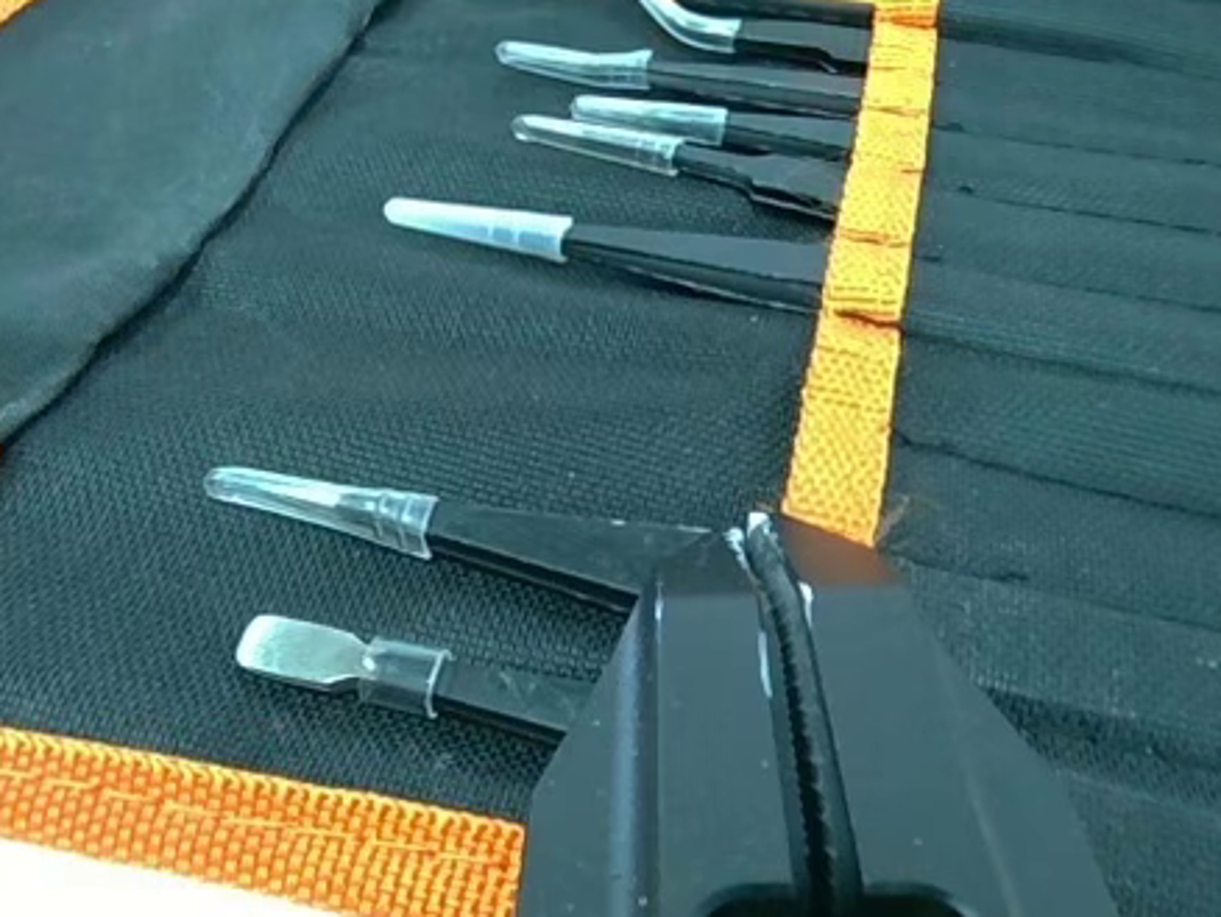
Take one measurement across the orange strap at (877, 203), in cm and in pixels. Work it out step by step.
Real size ≈ 1.0 cm
Edges: (842, 197), (916, 210)
Apparent size = √((916 − 842)² + (210 − 197)²) = 75 px
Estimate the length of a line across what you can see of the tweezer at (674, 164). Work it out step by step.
Real size ≈ 5.2 cm
Edges: (517, 138), (841, 192)
Apparent size = √((841 − 517)² + (192 − 138)²) = 328 px
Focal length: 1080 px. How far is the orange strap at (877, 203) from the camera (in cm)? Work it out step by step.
Depth = focal length × real size / apparent size = 1080 × 1.0 / 75 = 14.4 cm
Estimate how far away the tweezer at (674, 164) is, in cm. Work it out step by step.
Depth = focal length × real size / apparent size = 1080 × 5.2 / 328 = 17.1 cm
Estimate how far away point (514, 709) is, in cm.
10.4
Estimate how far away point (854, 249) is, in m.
0.146
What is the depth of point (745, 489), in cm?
12.3
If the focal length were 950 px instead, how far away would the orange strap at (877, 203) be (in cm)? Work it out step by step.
Depth = focal length × real size / apparent size = 950 × 1.0 / 75 = 12.7 cm
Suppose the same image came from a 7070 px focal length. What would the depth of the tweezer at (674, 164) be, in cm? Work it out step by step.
Depth = focal length × real size / apparent size = 7070 × 5.2 / 328 = 112.1 cm
